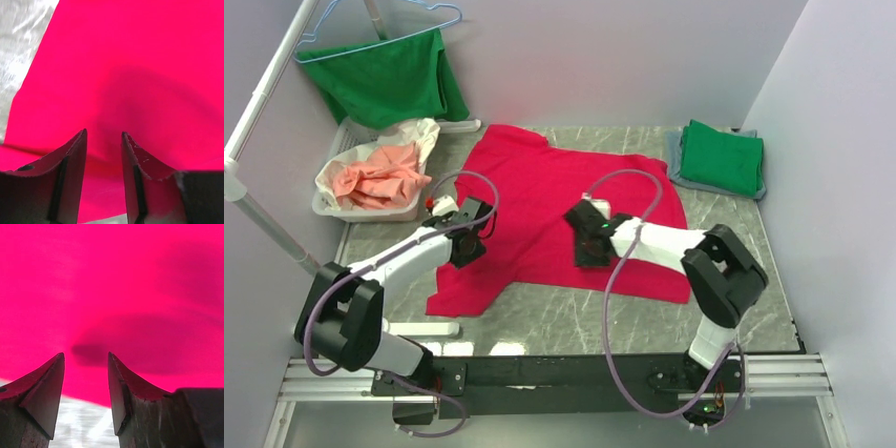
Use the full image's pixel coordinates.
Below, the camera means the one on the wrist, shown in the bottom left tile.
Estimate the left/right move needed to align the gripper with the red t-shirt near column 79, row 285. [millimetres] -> Close to 5 mm to the left.
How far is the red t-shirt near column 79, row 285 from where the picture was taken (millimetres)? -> About 141 mm.
